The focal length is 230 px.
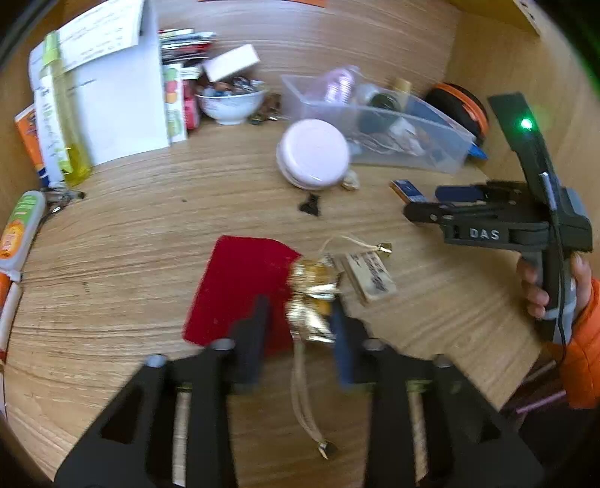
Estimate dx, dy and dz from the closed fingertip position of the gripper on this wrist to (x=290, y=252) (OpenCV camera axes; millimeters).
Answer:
(-6, -29, 21)

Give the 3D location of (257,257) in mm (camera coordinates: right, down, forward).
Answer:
(-27, 9, 148)

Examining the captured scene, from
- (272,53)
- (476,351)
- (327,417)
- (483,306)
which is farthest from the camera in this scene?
(272,53)

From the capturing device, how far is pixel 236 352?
7.6 centimetres

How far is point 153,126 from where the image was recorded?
0.217 metres

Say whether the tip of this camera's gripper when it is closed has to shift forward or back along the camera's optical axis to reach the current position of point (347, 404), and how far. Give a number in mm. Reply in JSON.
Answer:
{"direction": "back", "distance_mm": 31}

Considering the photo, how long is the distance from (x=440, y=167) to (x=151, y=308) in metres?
0.371

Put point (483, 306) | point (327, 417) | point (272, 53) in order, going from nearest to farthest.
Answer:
1. point (327, 417)
2. point (483, 306)
3. point (272, 53)

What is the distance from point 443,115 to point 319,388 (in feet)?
1.493

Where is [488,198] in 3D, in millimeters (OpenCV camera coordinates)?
(191, -46, 173)

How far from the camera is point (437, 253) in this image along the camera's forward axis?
179mm

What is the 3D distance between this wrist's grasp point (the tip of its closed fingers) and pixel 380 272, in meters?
0.057

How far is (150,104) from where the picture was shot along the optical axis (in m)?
0.194

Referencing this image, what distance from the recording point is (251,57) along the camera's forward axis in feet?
0.758

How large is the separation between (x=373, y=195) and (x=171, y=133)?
10.17 inches

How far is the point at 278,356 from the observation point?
0.373 ft

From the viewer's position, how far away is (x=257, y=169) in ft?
0.736

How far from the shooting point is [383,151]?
0.803 feet

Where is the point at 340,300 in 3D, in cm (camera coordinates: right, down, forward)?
(2.0, 2.8, 11.1)

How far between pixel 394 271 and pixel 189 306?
14.2 cm

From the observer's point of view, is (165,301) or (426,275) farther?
(426,275)

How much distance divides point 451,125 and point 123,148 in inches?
19.92

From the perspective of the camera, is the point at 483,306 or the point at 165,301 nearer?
the point at 165,301

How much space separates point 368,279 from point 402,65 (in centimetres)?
46.6

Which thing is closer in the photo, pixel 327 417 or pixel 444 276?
pixel 327 417

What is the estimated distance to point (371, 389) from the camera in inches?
2.52

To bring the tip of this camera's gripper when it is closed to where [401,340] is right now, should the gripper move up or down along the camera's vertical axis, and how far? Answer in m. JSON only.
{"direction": "down", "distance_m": 0.026}
